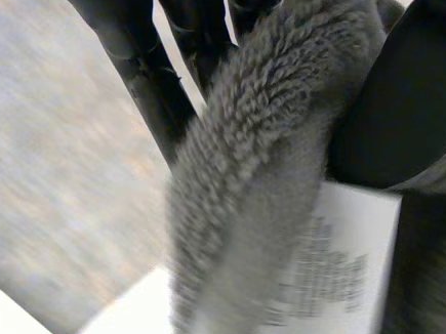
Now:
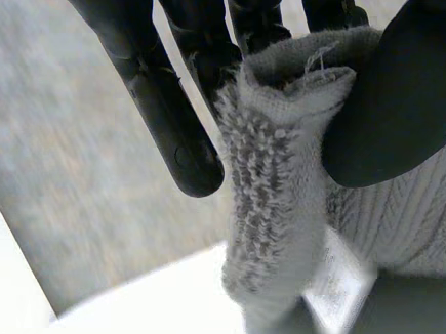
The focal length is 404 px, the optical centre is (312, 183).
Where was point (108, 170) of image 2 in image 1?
[69, 205]
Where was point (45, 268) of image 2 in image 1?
[41, 308]
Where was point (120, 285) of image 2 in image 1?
[115, 301]
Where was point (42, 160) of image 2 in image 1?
[2, 214]
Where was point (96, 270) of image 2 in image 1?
[89, 296]
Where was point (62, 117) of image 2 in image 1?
[7, 169]
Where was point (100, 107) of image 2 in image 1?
[41, 149]
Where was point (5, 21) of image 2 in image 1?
out of view
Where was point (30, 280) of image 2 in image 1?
[31, 322]
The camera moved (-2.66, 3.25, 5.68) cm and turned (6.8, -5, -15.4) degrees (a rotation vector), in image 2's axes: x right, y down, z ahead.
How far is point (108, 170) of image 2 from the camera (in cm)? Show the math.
In image 1: (69, 205)
Lens distortion: small
Corrected for the turn = (69, 205) rotated by (-6.8, 5, 15.4) degrees = (110, 192)
Parallax in y = 192 - 170 = 22 px
Pixels from centre = 192 - 183 = 9 px
Depth = (focal length * move down - pixels from centre * move ahead) / parallax = (404 * 3.25 - 9 * 5.68) / 22 = (1313 - 51.12) / 22 = 1261.88 / 22 = 57.4 cm
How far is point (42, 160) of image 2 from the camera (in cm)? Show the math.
In image 1: (2, 214)
Lens distortion: small
Corrected for the turn = (2, 214) rotated by (-6.8, 5, 15.4) degrees = (50, 184)
Parallax in y = 184 - 160 = 24 px
Pixels from centre = 184 - 183 = 1 px
Depth = (focal length * move down - pixels from centre * move ahead) / parallax = (404 * 3.25 - 1 * 5.68) / 24 = (1313 - 5.68) / 24 = 1307.32 / 24 = 54.5 cm
